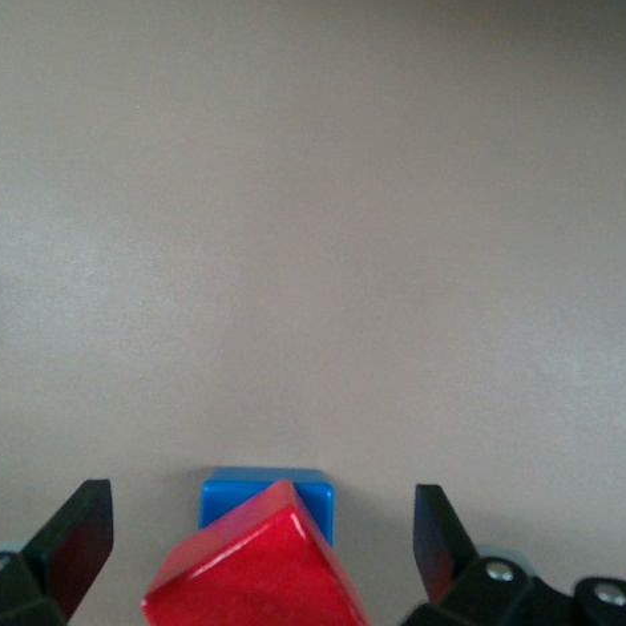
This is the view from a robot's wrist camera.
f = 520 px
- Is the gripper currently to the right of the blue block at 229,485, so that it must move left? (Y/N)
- Y
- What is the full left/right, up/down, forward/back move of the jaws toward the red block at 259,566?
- 1 mm to the left, 9 mm down and 23 mm back
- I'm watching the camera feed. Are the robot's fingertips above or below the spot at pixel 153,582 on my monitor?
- above
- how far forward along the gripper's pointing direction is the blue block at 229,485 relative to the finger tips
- 27 mm
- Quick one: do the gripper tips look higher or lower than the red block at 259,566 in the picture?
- higher
